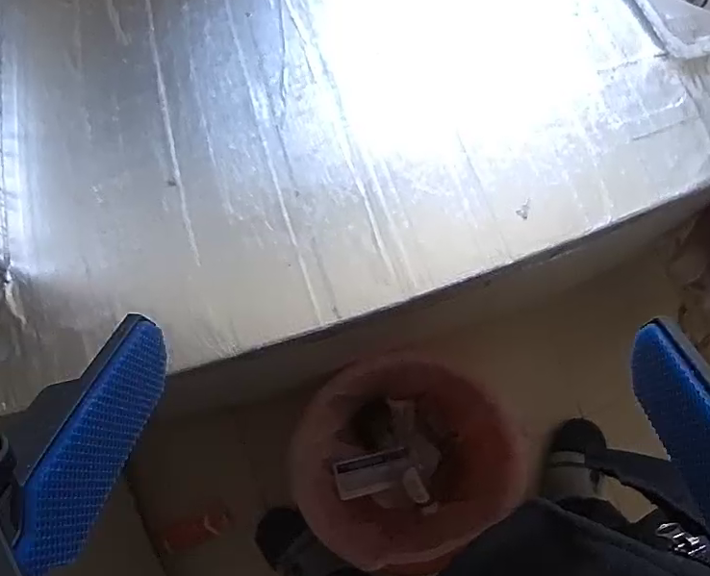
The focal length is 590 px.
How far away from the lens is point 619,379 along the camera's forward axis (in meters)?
1.06

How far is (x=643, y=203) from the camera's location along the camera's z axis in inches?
11.75

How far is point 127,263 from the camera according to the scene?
28.7 centimetres

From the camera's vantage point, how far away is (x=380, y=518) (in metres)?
0.93

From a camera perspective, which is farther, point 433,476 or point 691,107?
point 433,476

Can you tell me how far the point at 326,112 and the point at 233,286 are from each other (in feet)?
0.34

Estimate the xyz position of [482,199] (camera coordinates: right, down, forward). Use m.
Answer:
(0.066, -0.045, 0.298)

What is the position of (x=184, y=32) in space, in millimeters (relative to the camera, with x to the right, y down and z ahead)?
(-104, -147, 318)

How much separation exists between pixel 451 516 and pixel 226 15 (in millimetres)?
773

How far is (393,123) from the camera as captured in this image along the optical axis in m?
0.31

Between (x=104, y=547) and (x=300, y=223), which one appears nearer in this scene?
(x=300, y=223)

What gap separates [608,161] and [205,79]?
0.763 feet

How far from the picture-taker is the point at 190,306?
0.28 meters

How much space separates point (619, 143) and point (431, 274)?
13.5cm

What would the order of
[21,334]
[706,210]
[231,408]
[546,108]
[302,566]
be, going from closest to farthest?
[21,334], [546,108], [706,210], [302,566], [231,408]

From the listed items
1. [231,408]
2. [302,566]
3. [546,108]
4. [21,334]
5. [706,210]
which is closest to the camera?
[21,334]

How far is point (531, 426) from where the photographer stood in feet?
3.42

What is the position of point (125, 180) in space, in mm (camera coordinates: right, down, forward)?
(-123, -53, 297)

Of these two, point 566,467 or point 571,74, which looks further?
point 566,467

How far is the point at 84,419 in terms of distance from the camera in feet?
0.29

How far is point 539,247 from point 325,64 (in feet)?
0.51

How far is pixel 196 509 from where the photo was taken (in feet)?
3.30

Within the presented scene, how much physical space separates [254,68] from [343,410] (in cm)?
67.0
